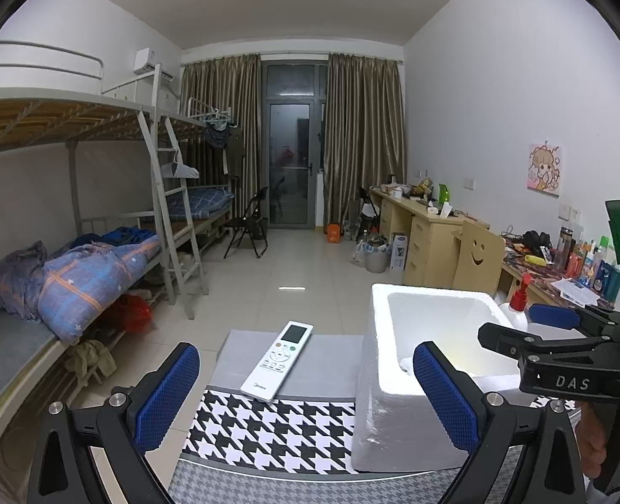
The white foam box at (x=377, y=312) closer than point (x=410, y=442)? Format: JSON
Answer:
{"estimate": false}
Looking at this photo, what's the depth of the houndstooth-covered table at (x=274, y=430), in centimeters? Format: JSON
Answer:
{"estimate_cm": 27}
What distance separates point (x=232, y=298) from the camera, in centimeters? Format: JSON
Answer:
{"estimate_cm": 204}
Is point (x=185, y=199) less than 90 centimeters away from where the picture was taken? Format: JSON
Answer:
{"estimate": false}
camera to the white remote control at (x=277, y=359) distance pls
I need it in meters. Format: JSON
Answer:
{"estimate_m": 0.38}
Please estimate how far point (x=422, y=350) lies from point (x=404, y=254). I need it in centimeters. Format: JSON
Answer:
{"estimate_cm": 263}
